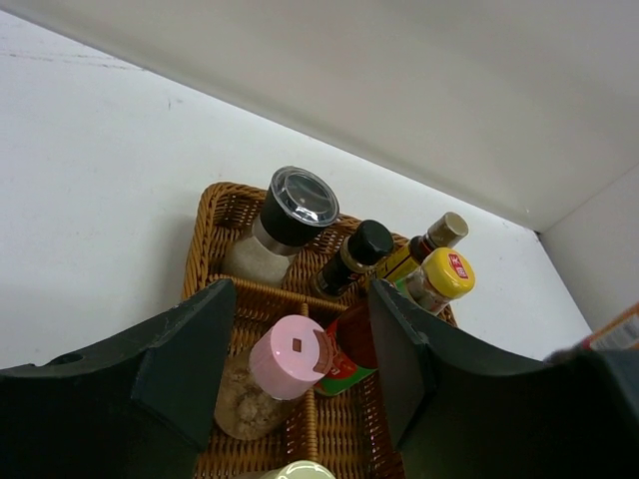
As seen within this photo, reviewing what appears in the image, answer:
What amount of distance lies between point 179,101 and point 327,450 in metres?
0.479

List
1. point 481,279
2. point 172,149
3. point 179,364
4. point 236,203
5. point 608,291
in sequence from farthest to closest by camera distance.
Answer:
point 608,291 → point 481,279 → point 172,149 → point 236,203 → point 179,364

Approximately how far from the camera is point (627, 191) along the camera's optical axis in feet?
2.578

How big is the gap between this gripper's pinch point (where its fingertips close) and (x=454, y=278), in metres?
0.128

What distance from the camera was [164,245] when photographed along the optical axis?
0.388m

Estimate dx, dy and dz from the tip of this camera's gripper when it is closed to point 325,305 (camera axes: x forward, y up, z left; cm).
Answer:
(21.0, -4.0, -1.7)

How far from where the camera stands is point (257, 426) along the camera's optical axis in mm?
295

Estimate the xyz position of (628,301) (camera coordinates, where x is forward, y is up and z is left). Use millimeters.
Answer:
(733, -108, -602)

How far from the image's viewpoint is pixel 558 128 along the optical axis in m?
0.704

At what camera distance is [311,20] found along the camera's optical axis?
1.788 feet

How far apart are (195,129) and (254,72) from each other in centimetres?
14.9

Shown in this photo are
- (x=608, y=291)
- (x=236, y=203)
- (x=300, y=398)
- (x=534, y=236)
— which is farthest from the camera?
(x=534, y=236)

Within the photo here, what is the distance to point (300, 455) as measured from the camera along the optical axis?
0.281m

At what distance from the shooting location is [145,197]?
41.4cm

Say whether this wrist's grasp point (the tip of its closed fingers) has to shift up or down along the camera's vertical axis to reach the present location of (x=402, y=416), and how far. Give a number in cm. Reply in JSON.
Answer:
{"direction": "down", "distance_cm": 2.5}

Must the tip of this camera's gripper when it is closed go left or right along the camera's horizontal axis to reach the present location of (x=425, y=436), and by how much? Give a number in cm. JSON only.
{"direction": "right", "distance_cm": 2.7}

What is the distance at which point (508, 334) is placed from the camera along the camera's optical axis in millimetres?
580

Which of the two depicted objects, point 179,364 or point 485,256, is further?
point 485,256

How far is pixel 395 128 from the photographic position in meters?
0.689

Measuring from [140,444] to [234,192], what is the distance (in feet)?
1.113

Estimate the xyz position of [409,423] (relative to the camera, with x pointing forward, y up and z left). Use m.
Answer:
(0.086, -0.040, -0.022)

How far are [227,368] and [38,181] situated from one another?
0.833 ft

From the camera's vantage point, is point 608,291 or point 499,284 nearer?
point 499,284

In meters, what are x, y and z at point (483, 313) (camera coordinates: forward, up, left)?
(0.583, -0.104, -0.258)

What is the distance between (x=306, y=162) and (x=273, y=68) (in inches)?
5.99

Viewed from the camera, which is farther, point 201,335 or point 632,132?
point 632,132

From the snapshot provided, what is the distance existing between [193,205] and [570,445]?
437 millimetres
